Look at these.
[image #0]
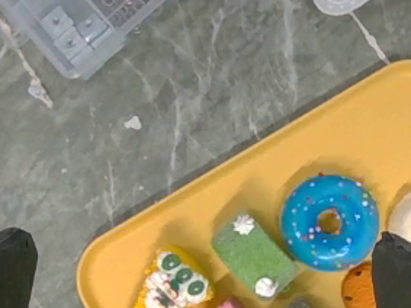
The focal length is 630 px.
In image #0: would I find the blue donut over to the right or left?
right
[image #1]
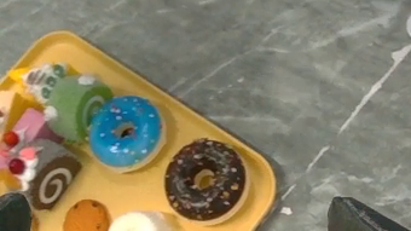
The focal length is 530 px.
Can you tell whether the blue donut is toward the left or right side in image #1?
left
